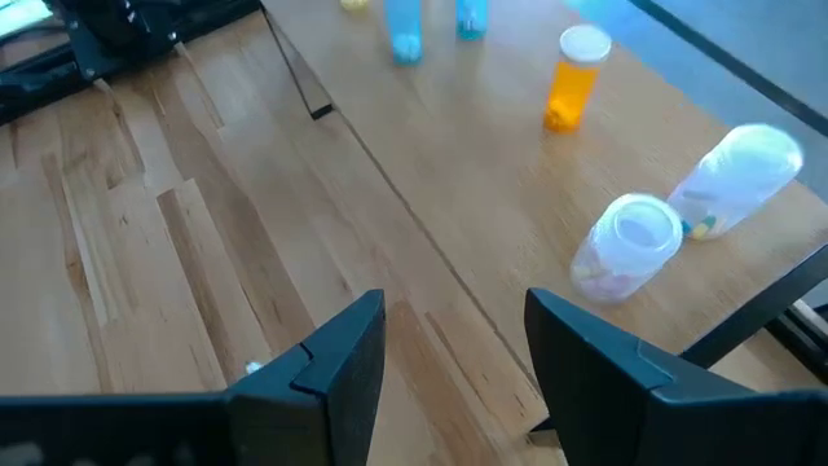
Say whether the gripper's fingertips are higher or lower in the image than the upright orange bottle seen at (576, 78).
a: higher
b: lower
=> b
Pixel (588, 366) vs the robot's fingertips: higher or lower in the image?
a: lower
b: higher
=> a
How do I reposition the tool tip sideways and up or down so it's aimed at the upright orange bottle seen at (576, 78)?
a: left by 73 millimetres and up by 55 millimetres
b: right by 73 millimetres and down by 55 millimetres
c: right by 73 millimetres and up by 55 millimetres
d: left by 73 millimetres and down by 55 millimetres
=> c
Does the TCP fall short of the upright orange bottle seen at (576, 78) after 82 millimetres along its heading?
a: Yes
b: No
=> a
